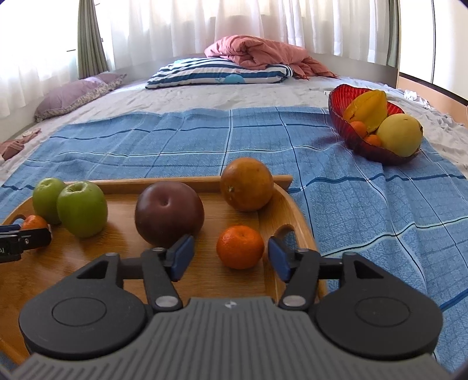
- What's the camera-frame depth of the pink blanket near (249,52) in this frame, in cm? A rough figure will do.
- Looks like 86 cm.
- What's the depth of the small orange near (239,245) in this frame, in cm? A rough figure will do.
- Looks like 16 cm.
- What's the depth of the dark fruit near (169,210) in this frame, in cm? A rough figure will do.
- Looks like 17 cm.
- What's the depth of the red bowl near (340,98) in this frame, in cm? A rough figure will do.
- Looks like 38 cm.
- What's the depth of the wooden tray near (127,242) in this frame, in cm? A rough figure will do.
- Looks like 19 cm.
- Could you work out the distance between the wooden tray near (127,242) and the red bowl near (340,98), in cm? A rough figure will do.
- Just about 44 cm.
